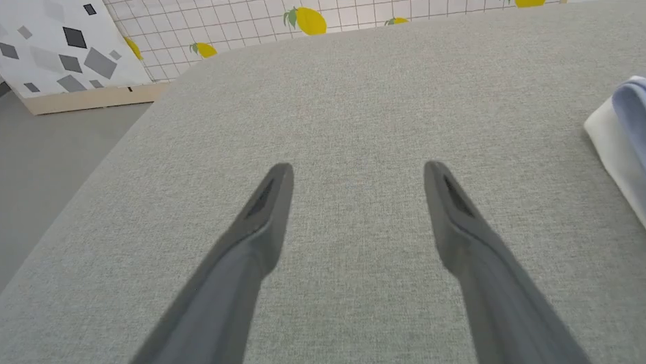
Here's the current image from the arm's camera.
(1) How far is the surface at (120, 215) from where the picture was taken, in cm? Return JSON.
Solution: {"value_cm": 26.9}
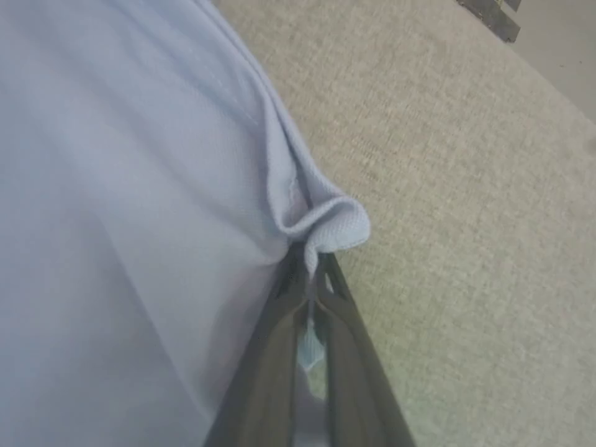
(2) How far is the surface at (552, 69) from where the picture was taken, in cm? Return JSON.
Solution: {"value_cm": 53.2}
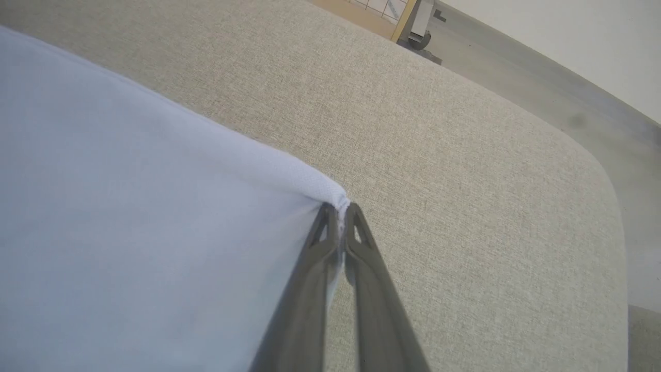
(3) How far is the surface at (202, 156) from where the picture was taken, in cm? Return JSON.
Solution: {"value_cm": 16.5}
